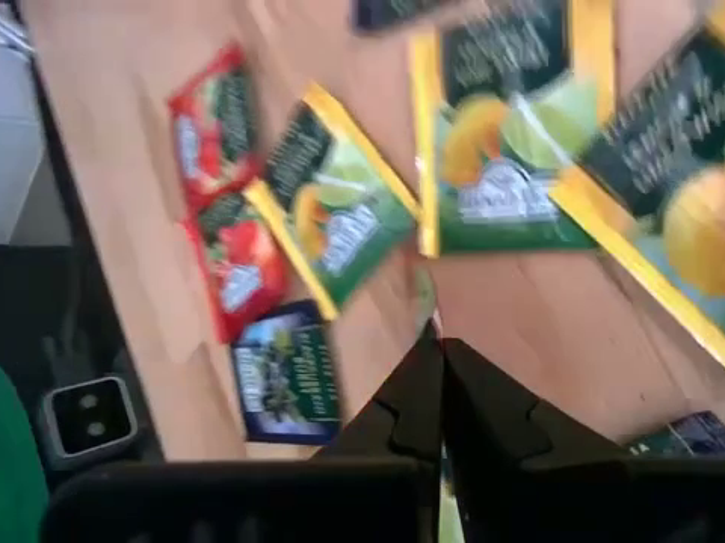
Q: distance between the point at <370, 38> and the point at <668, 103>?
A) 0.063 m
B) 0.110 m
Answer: B)
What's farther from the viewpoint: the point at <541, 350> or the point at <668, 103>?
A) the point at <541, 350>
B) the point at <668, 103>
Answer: A)
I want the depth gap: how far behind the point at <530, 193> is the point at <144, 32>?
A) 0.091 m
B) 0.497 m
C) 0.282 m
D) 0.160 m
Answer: D)
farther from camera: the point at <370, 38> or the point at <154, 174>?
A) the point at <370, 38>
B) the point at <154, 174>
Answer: B)
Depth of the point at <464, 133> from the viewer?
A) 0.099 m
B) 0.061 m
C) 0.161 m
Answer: C)
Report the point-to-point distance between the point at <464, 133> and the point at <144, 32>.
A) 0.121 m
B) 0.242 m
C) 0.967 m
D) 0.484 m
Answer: B)
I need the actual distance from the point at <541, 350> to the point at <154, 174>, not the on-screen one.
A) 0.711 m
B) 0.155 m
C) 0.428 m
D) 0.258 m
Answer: D)
